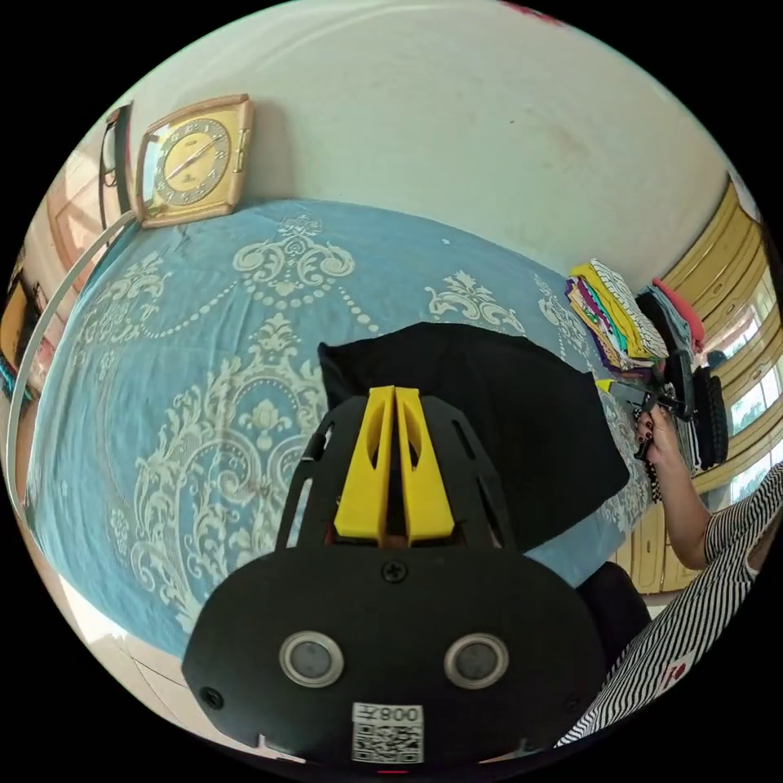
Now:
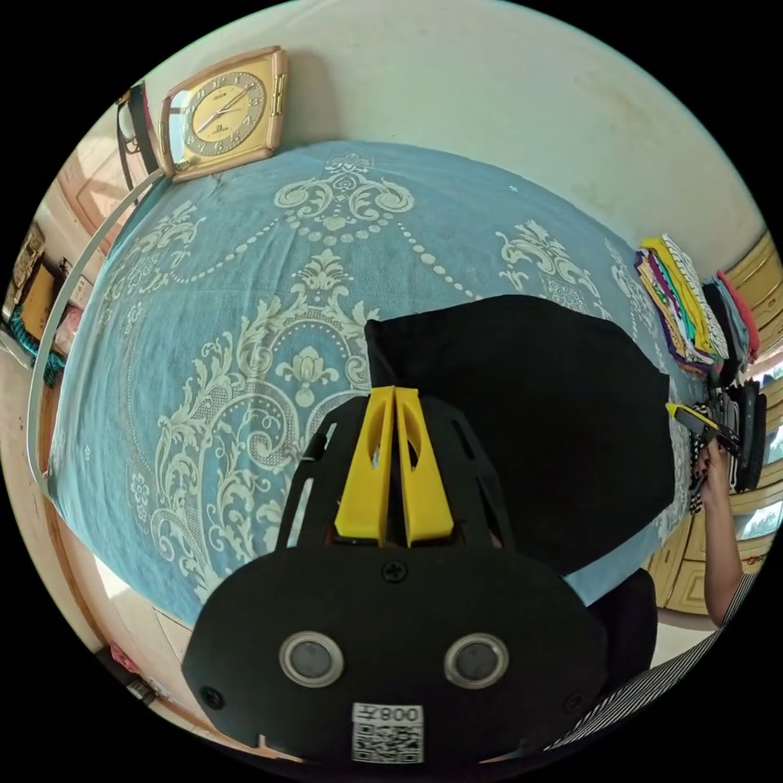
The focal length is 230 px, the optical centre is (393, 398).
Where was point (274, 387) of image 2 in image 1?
[238, 433]
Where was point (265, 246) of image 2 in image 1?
[225, 309]
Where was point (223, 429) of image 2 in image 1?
[195, 470]
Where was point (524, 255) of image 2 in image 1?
[451, 306]
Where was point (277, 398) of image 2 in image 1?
[241, 443]
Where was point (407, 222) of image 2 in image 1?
[347, 285]
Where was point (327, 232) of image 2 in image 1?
[278, 297]
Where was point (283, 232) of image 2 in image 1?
[241, 296]
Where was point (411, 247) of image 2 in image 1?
[349, 309]
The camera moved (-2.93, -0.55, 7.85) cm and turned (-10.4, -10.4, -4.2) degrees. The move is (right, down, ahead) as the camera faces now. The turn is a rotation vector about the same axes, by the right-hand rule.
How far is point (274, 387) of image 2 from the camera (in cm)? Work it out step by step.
In image 1: (238, 433)
Lens distortion: too large to triangulate
Estimated depth ≈ 30.1 cm
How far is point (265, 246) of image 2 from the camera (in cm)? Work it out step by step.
In image 1: (225, 309)
Lens distortion: too large to triangulate
Estimated depth ≈ 35.7 cm
